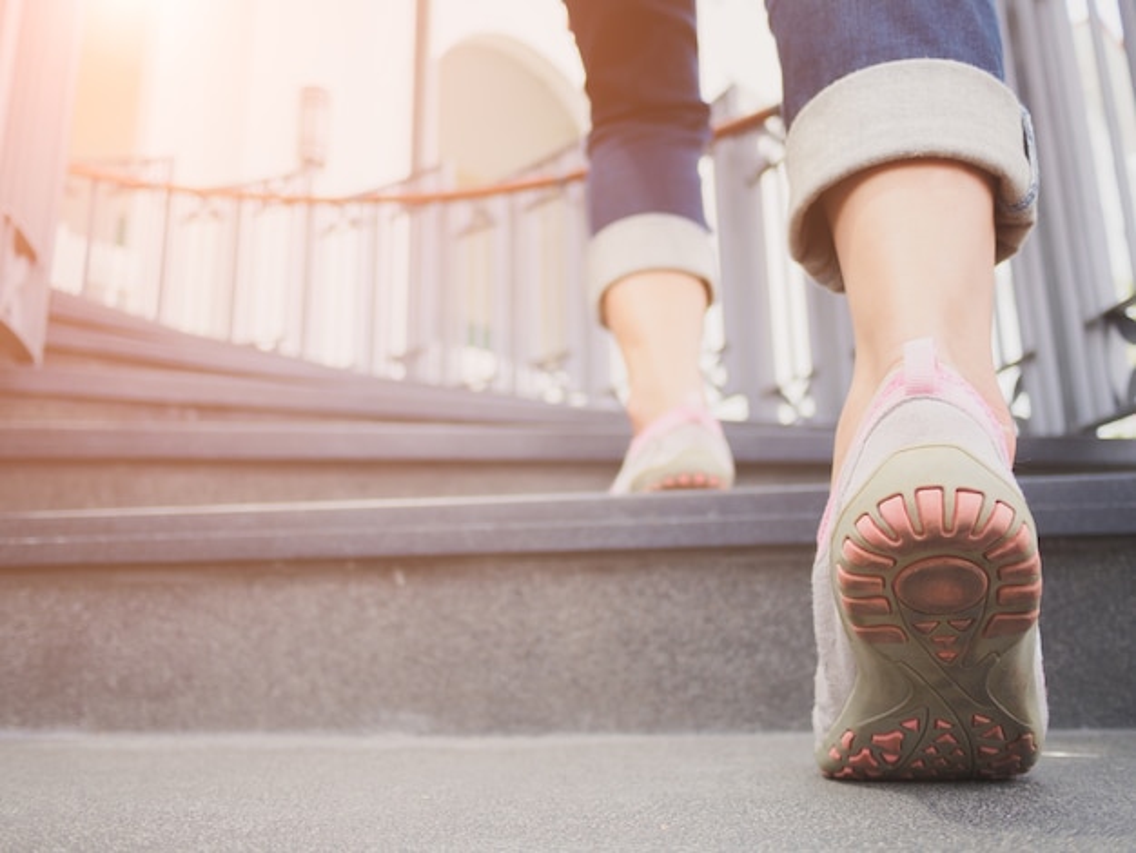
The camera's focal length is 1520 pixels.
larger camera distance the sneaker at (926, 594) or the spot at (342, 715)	The spot at (342, 715).
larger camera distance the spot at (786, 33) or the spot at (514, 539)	The spot at (514, 539).
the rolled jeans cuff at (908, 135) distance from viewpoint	72.6 centimetres.
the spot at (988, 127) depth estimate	72.4 centimetres.
